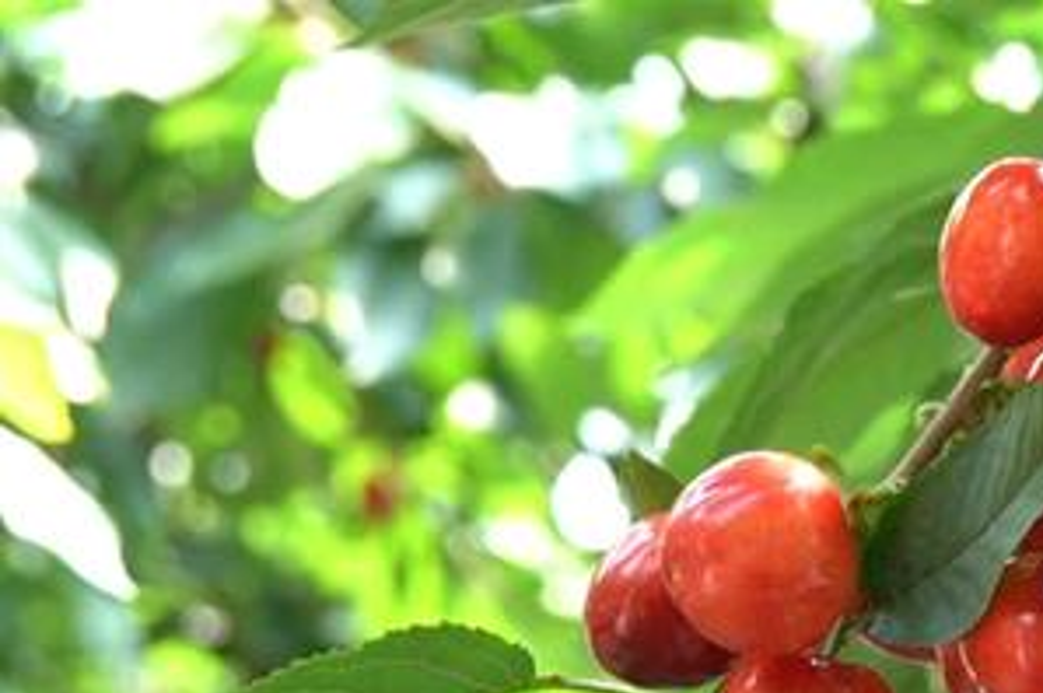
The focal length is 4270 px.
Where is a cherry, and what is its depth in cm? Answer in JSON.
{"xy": [761, 554], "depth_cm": 47.4}
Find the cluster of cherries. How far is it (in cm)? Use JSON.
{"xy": [1041, 607], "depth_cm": 47.3}
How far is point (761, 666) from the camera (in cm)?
48.4
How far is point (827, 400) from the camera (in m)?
0.656
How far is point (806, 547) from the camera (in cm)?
47.6
